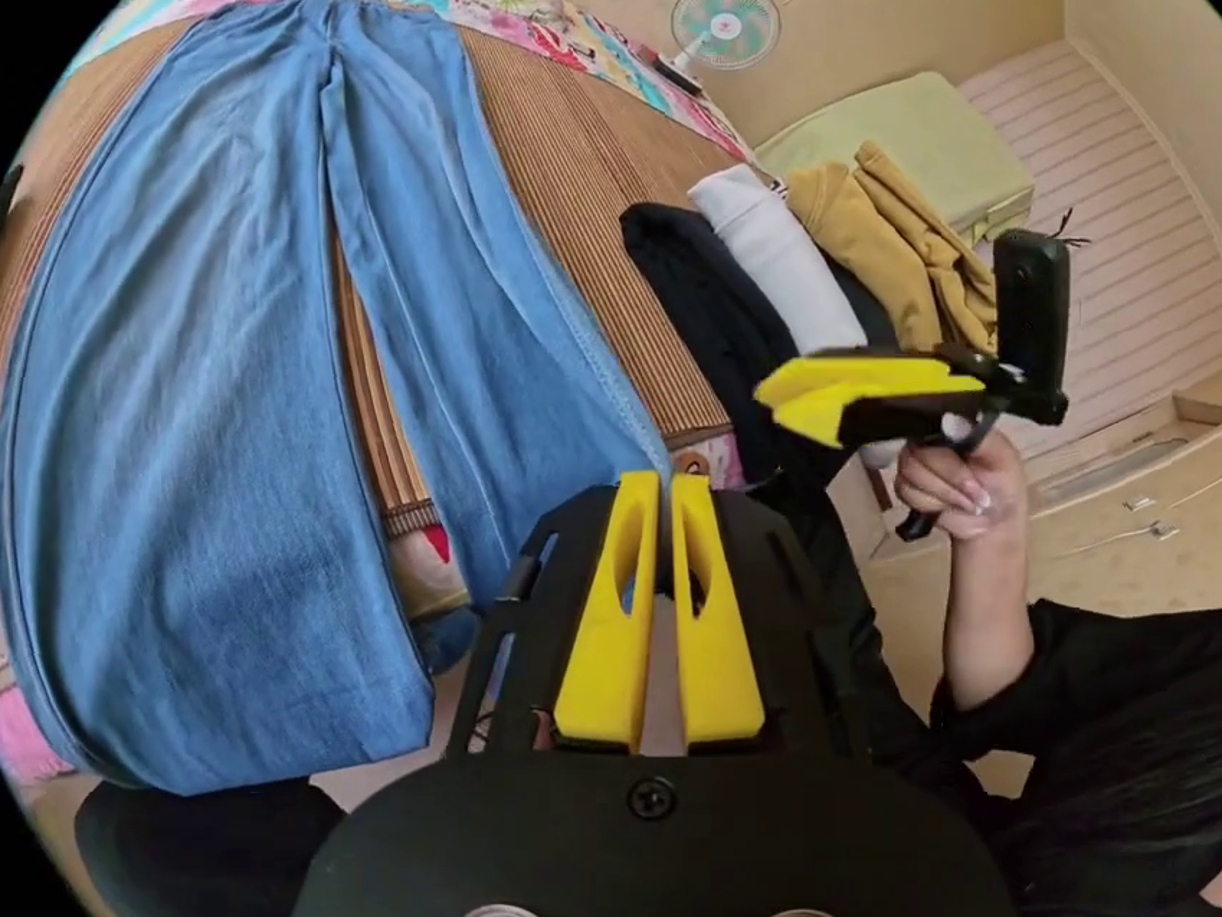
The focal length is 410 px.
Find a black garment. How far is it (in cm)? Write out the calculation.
Pixel: (734, 337)
Endpoints: (697, 363), (780, 319)
Apparent size = √((780 − 697)² + (363 − 319)²) = 94 px
Actual size ≈ 10.1 cm
Distance = focal length × actual size / apparent size = 410 × 10.1 / 94 = 44.1 cm
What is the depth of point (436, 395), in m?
0.20
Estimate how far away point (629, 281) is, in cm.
40.6
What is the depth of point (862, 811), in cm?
4.2
